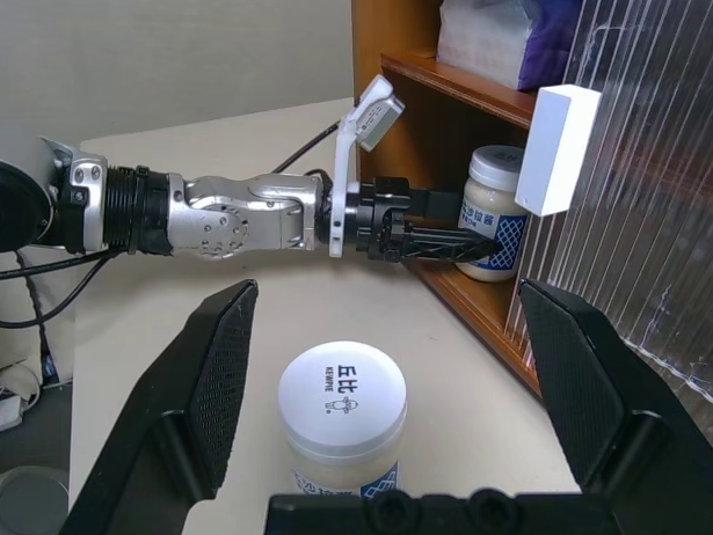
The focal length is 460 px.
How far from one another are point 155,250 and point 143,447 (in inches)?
10.45

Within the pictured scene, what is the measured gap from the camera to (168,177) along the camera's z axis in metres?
0.30

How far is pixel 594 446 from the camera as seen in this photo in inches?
2.92

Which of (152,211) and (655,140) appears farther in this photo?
(152,211)

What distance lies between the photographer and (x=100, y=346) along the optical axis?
33.2 cm

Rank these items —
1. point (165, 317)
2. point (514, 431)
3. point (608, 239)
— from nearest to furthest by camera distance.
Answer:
point (608, 239), point (514, 431), point (165, 317)

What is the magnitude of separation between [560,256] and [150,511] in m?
0.23

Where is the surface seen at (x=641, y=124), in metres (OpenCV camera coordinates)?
(0.115, -0.058, 0.184)

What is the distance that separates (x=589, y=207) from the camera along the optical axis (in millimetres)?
217

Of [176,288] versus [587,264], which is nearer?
[587,264]

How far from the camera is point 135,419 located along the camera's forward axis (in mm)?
66

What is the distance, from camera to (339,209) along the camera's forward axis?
0.31 m

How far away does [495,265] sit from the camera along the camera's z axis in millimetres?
333

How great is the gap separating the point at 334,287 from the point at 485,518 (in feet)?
1.05

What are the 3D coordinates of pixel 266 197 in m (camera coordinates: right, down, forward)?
(-0.062, -0.048, 0.314)

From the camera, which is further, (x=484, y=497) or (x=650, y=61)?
(x=650, y=61)

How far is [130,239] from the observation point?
29.2cm

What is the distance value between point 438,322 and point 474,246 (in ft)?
0.21

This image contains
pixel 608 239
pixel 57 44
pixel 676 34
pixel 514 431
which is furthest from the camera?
pixel 57 44

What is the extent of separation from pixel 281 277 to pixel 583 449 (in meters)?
0.33

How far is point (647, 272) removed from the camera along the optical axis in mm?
201

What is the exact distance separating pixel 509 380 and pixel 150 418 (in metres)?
0.27

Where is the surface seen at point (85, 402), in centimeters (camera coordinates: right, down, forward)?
(-17.8, 8.9, 29.5)
